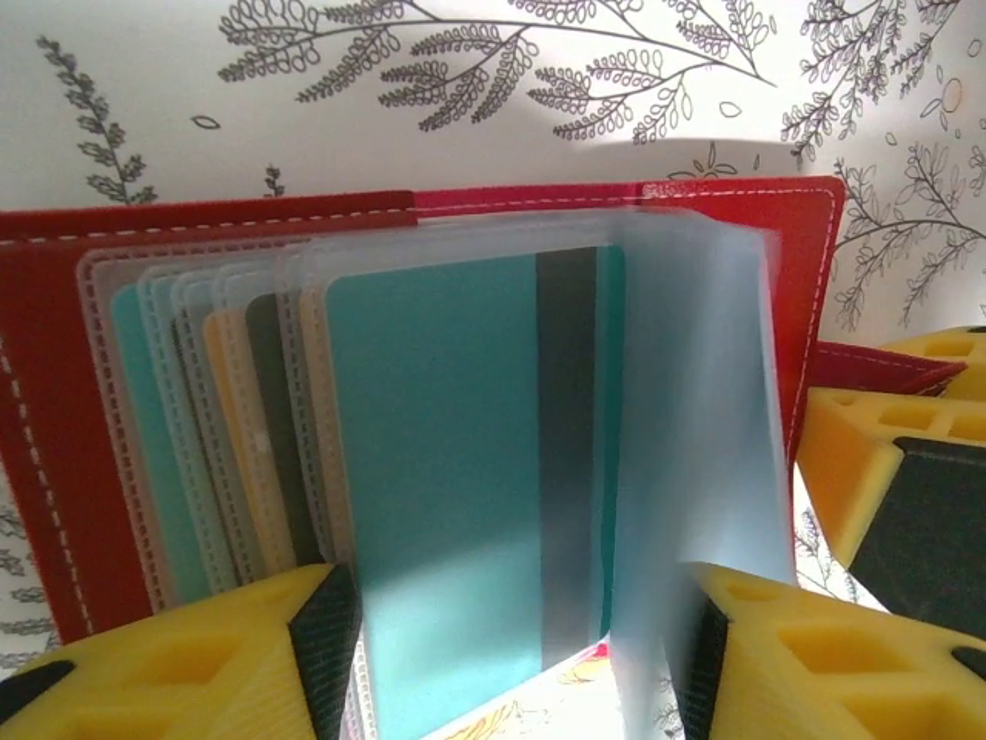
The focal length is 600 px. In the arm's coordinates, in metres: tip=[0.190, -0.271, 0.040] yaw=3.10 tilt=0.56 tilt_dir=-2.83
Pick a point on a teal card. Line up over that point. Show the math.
Teal card: pixel (449, 464)
Spot straight below the gripper: (477, 558)
Error right in the picture ≈ -0.006 m
Error up in the picture ≈ 0.019 m
Picture right, in the arm's axes = (cos(yaw), sin(yaw)) = (cos(3.10), sin(3.10)) = (-0.999, 0.042)
Picture up, in the arm's axes = (-sin(yaw), cos(yaw)) = (-0.042, -0.999)
Move = error right × picture right + error up × picture up = -0.006 × (-0.999, 0.042) + 0.019 × (-0.042, -0.999) = (0.005, -0.019) m
New position = tip + move = (0.190, -0.271) + (0.005, -0.019) = (0.195, -0.290) m
Length of the move = √(0.005² + (-0.019)²) = 0.01965 m
Lined up already (within 0.02 m)? 0.01965 < 0.02, so yes
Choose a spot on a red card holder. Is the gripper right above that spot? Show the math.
Red card holder: pixel (46, 387)
Spot straight below the gripper: (477, 558)
Error right in the picture ≈ -0.055 m
Error up in the picture ≈ 0.038 m
Picture right, in the arm's axes = (cos(yaw), sin(yaw)) = (cos(3.10), sin(3.10)) = (-0.999, 0.042)
Picture up, in the arm's axes = (-sin(yaw), cos(yaw)) = (-0.042, -0.999)
Move = error right × picture right + error up × picture up = -0.055 × (-0.999, 0.042) + 0.038 × (-0.042, -0.999) = (0.053, -0.040) m
New position = tip + move = (0.190, -0.271) + (0.053, -0.040) = (0.243, -0.311) m
Length of the move = √(0.053² + (-0.040)²) = 0.066 m
Lined up (within 0.02 m)? 0.066 ≥ 0.02, so no
